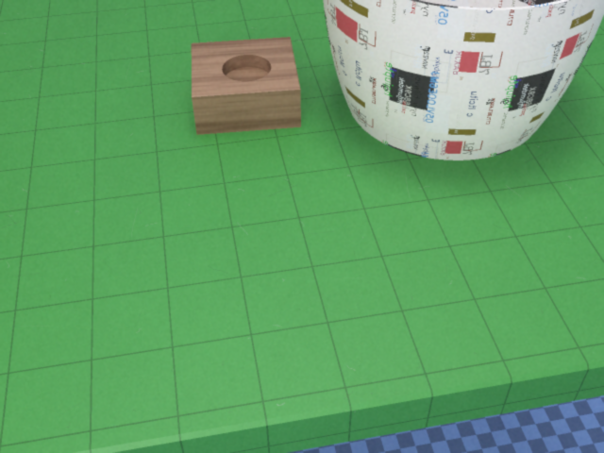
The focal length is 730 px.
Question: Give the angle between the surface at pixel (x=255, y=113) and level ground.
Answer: 90°.

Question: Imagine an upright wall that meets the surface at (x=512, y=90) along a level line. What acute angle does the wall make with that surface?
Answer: 9°.

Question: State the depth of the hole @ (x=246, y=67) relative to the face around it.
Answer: 9 mm.

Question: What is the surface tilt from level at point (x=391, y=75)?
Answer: 82°.

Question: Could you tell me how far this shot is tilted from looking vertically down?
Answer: 46°.

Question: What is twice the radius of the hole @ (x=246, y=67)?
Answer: 31 mm.

